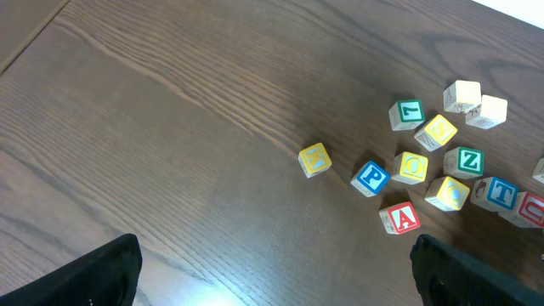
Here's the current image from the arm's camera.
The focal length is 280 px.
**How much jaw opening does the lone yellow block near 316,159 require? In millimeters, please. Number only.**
35

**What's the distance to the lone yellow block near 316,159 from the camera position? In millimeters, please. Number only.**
330

